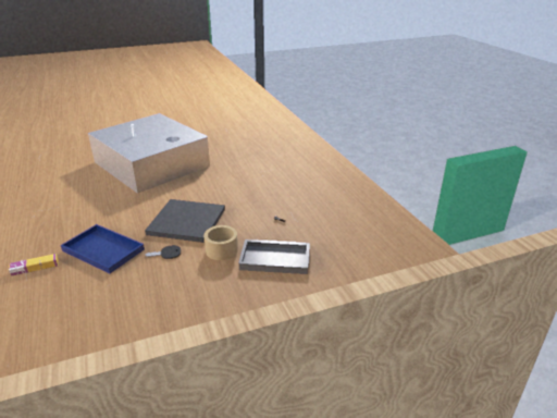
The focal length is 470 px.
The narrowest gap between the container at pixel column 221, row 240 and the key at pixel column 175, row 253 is 32 mm.
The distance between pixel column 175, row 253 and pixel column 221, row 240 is 63 mm.
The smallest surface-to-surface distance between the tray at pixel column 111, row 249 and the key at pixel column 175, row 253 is 11 mm.
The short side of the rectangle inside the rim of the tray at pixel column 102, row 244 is 56 mm.
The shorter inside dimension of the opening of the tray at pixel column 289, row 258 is 44 mm.
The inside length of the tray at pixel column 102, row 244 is 89 mm.
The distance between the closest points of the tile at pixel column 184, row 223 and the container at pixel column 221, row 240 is 9 mm.
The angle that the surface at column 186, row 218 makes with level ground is 0 degrees.
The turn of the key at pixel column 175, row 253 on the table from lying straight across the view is 12 degrees.
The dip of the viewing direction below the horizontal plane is 32 degrees.
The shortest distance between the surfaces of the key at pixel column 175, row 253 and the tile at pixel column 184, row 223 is 17 mm.
